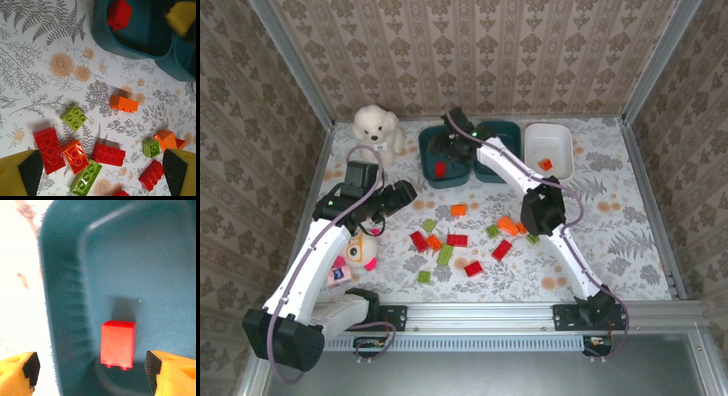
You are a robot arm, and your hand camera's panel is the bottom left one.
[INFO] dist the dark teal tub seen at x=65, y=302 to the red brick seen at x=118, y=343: 77 mm
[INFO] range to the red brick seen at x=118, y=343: 161 mm
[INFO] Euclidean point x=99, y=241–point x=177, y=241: 89 mm
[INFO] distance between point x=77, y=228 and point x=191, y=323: 164 mm
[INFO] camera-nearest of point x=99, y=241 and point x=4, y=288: point x=99, y=241
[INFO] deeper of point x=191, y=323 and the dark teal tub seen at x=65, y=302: the dark teal tub seen at x=65, y=302
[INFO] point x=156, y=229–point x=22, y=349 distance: 282 mm
